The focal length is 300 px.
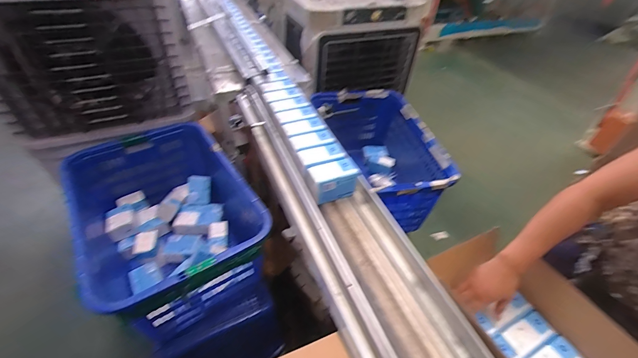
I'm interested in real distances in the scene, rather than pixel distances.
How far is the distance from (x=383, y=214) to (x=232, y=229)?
0.703m

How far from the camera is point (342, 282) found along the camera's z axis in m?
0.625

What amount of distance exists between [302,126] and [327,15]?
0.781 m

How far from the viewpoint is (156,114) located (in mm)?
1349

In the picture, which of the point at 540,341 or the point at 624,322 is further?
the point at 540,341

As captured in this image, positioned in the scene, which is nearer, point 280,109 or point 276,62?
point 280,109

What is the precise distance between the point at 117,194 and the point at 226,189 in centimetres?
43.1

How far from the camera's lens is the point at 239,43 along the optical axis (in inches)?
52.08

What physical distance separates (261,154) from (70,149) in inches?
34.33

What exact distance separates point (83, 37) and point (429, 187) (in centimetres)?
127.9

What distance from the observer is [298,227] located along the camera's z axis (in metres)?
0.792

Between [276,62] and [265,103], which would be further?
[276,62]

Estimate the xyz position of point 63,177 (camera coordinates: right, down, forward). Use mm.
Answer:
(-880, -4, 1041)

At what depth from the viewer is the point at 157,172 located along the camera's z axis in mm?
1287

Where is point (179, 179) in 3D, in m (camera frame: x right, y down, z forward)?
(-0.639, 0.003, 1.385)

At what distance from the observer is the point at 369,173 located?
1571mm

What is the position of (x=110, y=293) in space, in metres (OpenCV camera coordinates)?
(-0.719, 0.395, 1.043)

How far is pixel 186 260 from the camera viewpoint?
3.638 feet

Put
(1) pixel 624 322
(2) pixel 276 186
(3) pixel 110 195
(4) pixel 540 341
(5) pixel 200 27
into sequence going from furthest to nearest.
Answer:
1. (5) pixel 200 27
2. (3) pixel 110 195
3. (2) pixel 276 186
4. (4) pixel 540 341
5. (1) pixel 624 322

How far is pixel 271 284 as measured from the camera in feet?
4.684

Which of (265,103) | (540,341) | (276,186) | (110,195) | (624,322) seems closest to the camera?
(624,322)

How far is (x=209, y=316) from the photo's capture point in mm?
1047

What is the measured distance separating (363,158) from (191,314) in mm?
1088
